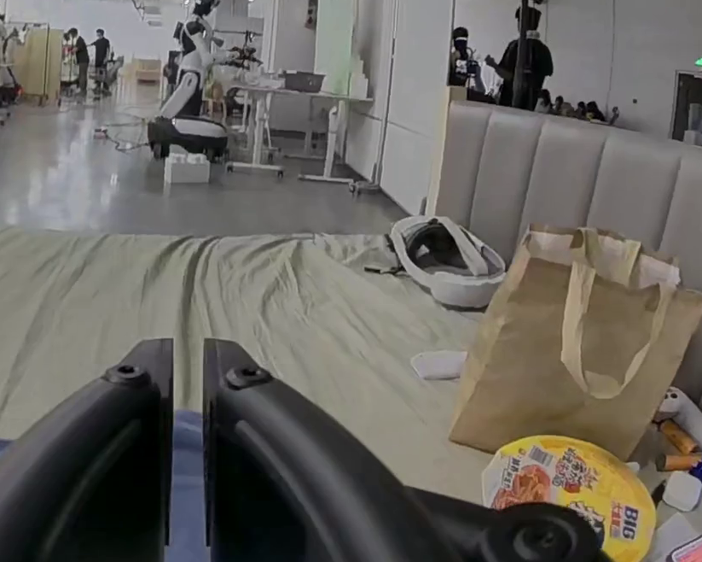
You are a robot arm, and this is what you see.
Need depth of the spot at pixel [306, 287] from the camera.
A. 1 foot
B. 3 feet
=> B. 3 feet
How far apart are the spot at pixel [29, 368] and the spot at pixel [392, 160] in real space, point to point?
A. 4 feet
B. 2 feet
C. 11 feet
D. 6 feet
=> C. 11 feet
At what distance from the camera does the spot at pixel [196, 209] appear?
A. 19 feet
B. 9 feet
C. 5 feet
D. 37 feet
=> B. 9 feet
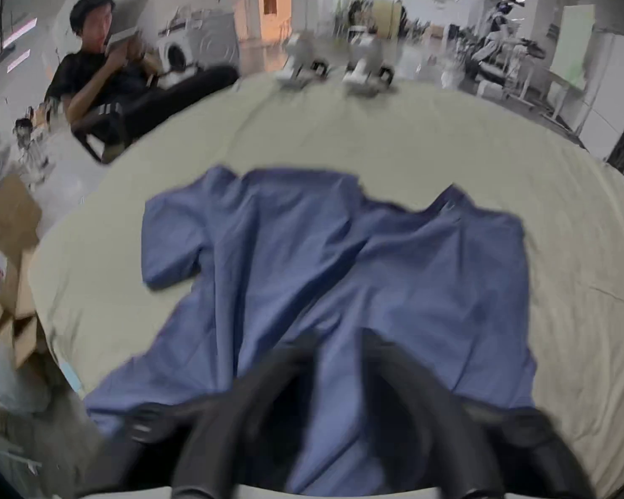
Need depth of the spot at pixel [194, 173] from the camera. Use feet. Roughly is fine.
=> 1 foot.
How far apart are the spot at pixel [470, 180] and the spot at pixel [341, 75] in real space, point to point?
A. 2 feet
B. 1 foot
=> A. 2 feet
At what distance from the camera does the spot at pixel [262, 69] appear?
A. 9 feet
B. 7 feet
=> A. 9 feet
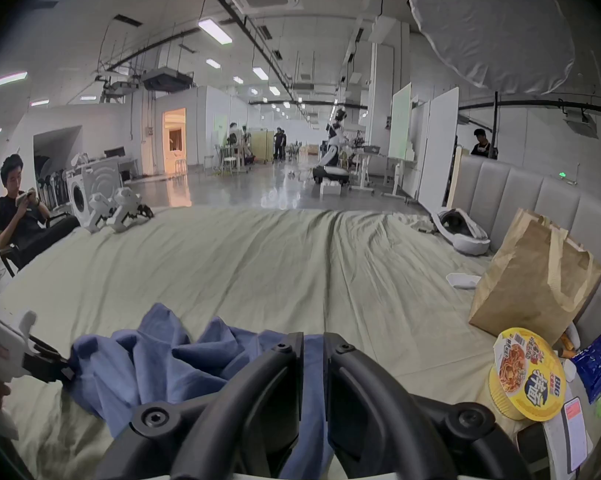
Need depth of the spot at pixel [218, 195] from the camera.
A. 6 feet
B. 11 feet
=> B. 11 feet
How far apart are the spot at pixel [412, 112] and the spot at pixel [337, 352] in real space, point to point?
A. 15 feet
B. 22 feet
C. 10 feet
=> A. 15 feet
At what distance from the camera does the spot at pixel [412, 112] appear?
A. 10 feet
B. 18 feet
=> A. 10 feet
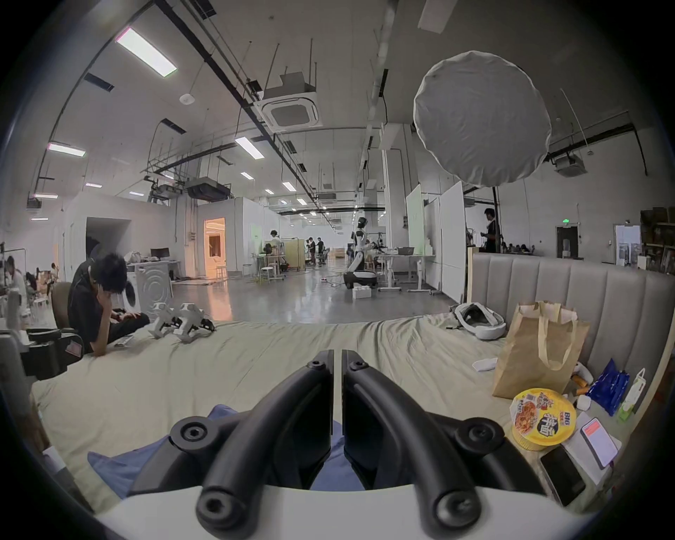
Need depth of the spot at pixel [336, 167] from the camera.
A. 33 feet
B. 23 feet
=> B. 23 feet
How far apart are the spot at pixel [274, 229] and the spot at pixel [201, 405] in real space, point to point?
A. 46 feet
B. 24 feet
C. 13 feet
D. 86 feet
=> B. 24 feet
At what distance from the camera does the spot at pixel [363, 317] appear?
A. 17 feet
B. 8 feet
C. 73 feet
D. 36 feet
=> B. 8 feet
